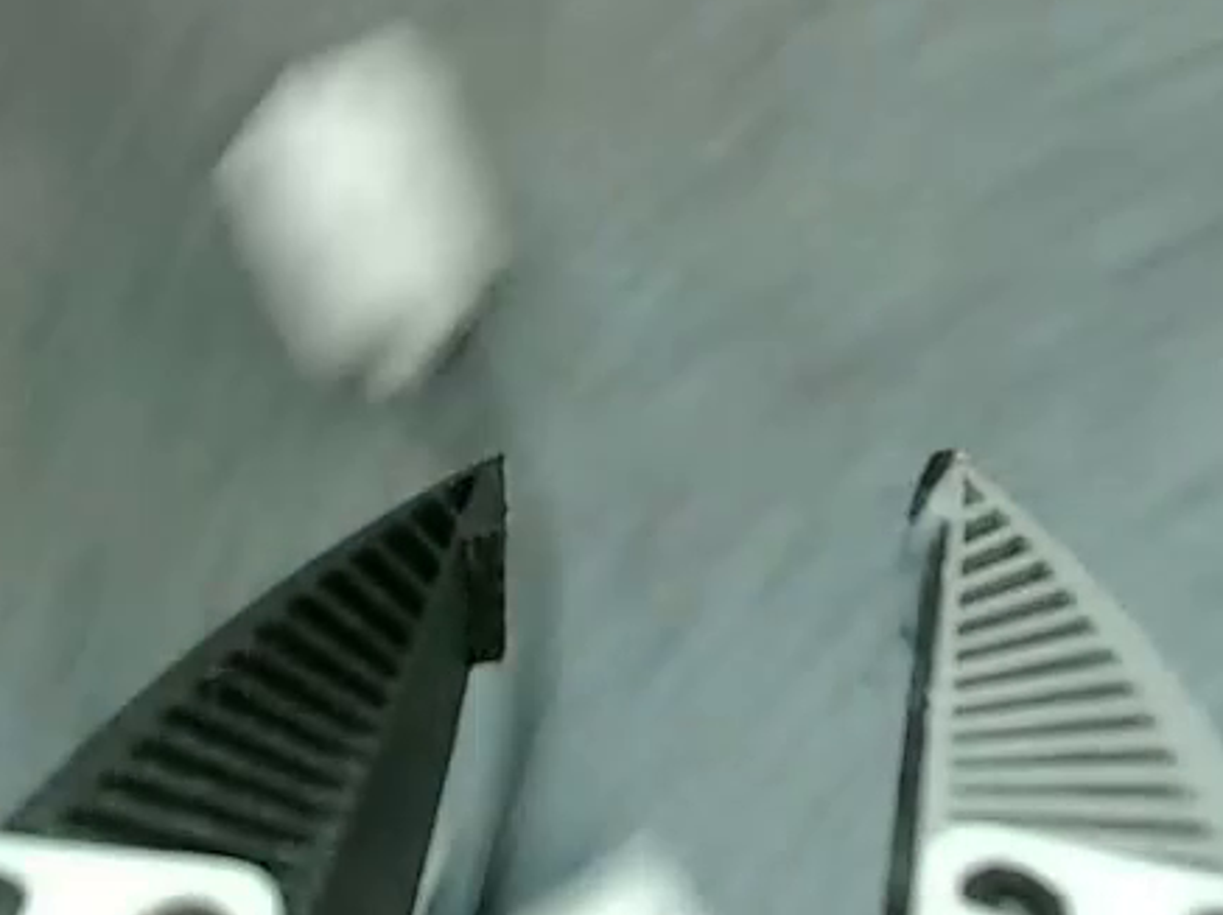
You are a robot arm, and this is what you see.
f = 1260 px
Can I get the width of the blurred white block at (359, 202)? The blurred white block at (359, 202): about 5 centimetres.
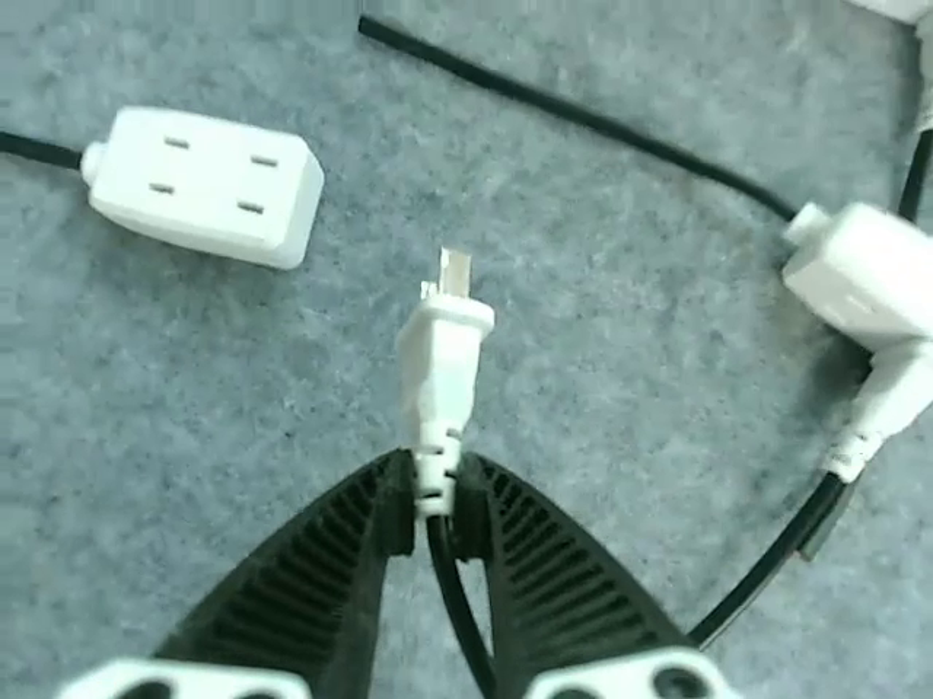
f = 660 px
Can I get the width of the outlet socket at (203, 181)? The outlet socket at (203, 181): about 3 centimetres.
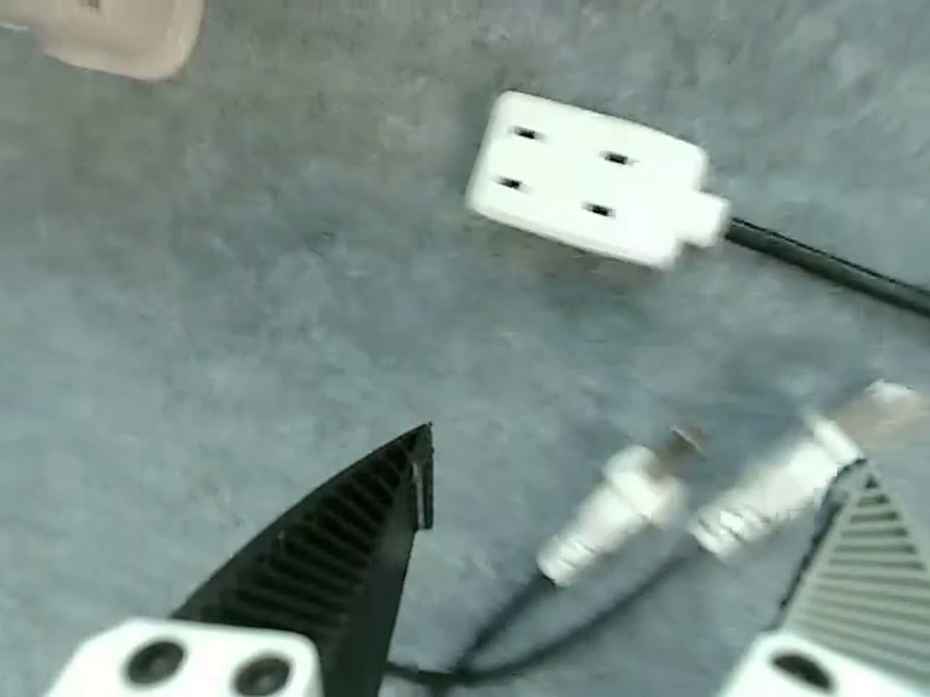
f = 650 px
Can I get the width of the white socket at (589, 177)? The white socket at (589, 177): about 3 centimetres.
